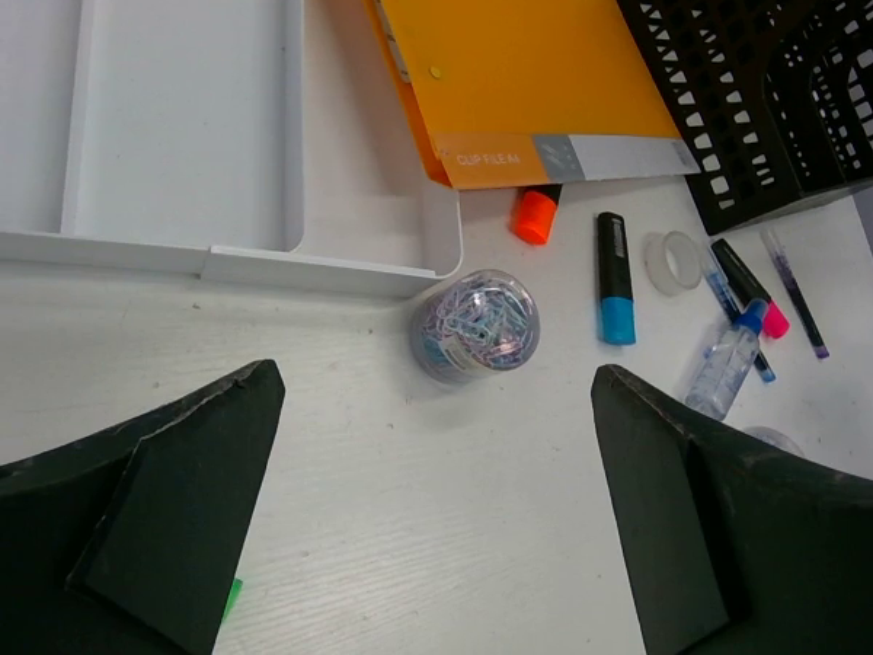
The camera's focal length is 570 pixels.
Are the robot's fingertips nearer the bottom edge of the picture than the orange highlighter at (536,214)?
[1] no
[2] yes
[2] yes
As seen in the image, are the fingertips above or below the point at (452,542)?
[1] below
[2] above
[2] above
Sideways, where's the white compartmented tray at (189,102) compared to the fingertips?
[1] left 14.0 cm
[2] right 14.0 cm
[1] left 14.0 cm
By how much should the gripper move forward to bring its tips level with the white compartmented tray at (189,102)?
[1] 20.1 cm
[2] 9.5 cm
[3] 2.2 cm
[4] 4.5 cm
[1] 20.1 cm
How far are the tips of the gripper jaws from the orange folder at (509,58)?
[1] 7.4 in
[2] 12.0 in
[2] 12.0 in
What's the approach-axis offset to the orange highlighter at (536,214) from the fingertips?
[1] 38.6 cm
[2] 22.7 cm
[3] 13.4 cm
[2] 22.7 cm
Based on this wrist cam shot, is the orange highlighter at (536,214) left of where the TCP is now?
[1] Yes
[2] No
[2] No
